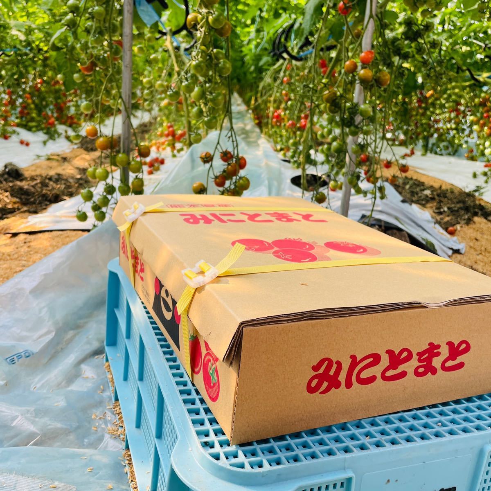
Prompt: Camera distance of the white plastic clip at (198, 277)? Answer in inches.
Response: 26.5in

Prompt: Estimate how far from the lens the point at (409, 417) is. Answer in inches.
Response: 26.9in

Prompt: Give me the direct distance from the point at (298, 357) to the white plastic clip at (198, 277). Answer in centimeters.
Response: 12.2cm

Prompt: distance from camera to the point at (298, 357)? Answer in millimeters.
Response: 619mm

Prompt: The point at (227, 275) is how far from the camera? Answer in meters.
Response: 0.687m

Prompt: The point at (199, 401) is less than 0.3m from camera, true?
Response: no

